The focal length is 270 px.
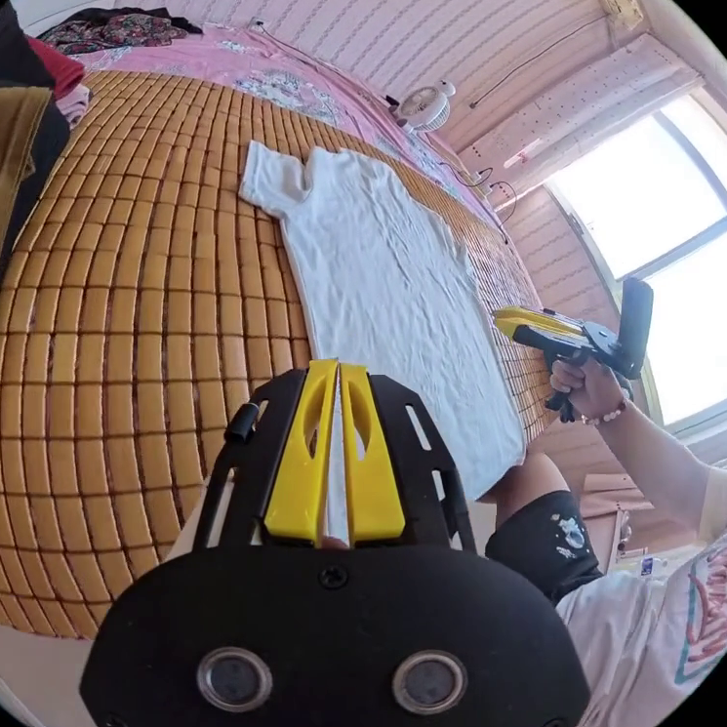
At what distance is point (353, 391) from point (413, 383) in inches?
10.37

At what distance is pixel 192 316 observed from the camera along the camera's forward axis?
0.21m

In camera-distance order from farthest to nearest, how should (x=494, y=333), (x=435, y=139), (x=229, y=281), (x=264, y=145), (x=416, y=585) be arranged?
1. (x=435, y=139)
2. (x=494, y=333)
3. (x=264, y=145)
4. (x=229, y=281)
5. (x=416, y=585)

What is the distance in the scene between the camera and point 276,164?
34.2 cm

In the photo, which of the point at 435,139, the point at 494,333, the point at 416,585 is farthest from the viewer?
the point at 435,139

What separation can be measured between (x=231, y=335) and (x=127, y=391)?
0.10m

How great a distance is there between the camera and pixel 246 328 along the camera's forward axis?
241 mm

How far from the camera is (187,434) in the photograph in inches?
7.05

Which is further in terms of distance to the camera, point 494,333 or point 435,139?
point 435,139

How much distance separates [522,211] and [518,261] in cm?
81.9

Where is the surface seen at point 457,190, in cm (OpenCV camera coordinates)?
(40.0, -71.3, 97.9)

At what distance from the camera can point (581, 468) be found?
4.474 feet

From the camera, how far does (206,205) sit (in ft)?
0.83

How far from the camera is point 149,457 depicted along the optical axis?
0.510 ft

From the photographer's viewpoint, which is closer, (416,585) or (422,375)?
(416,585)

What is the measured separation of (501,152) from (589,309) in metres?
1.32

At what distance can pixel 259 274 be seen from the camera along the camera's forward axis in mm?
267

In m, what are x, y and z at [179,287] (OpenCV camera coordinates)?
(-0.165, -0.069, 0.207)

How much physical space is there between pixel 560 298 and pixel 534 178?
836mm

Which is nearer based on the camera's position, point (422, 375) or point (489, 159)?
point (422, 375)

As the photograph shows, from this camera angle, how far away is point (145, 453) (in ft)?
0.51

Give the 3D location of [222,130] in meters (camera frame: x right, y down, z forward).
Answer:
(-0.216, -0.372, 0.304)

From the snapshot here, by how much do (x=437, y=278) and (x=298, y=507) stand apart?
0.52 m
